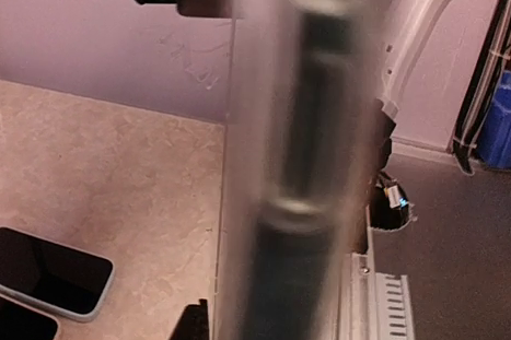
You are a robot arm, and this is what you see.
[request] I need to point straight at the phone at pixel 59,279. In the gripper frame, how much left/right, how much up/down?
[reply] Left: 15.9 cm, down: 19.0 cm
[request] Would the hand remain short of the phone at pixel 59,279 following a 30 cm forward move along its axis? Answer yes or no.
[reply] No
